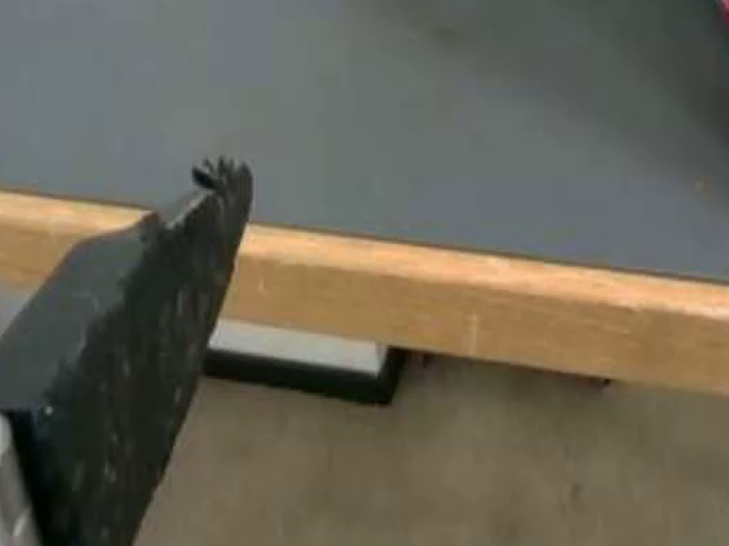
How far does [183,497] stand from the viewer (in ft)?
4.009

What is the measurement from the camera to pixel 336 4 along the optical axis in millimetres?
385

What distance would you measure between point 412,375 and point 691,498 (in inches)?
20.37

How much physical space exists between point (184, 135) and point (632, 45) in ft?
0.684

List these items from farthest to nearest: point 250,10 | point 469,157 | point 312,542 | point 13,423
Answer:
point 312,542
point 250,10
point 469,157
point 13,423

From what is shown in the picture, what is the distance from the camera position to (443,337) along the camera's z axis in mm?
222

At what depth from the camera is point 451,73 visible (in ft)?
1.040

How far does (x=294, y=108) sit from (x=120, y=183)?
0.241ft

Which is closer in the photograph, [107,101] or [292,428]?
[107,101]

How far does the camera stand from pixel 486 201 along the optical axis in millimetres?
244

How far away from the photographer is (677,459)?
110.6 cm

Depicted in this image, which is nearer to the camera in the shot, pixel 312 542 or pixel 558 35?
pixel 558 35

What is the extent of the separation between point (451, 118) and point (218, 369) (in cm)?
114.4

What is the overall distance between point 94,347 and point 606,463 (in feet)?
3.756

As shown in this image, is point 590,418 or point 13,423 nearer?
point 13,423

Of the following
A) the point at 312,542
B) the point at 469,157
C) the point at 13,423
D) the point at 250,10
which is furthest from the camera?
the point at 312,542

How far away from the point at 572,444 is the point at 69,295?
1.152 meters

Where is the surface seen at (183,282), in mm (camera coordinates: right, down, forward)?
(-28, 1, 114)

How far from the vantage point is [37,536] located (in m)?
0.085

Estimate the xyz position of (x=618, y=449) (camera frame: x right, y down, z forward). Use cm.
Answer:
(43.3, 22.7, 113.5)

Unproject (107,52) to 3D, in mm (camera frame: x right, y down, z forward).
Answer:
(-131, -87, 375)

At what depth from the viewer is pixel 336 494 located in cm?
117.2

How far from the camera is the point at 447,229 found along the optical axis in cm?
23.3
